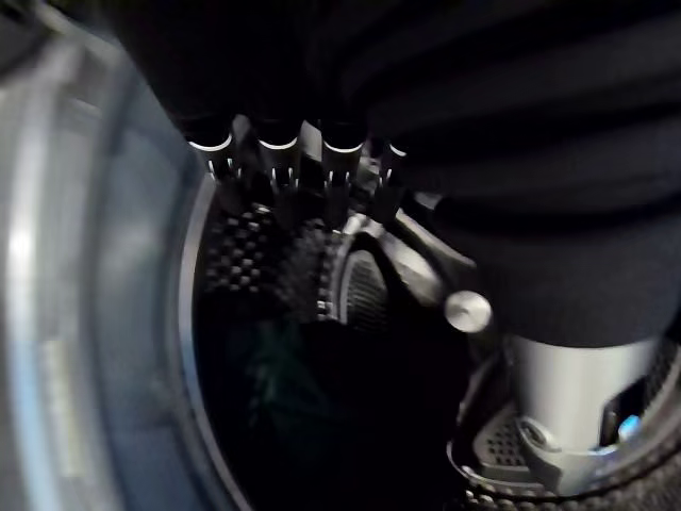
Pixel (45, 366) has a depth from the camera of 17.4cm.
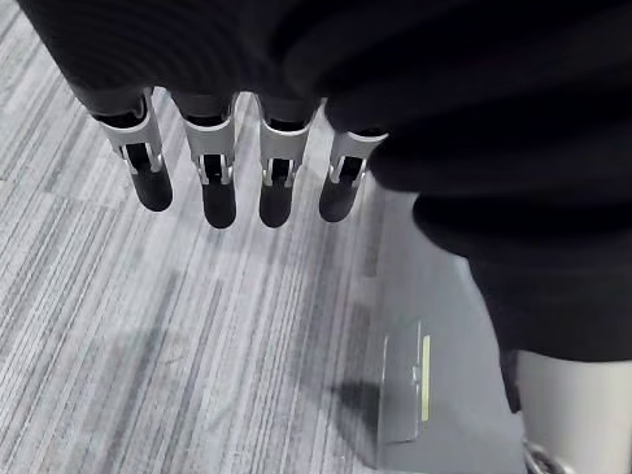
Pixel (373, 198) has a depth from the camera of 68.2cm.
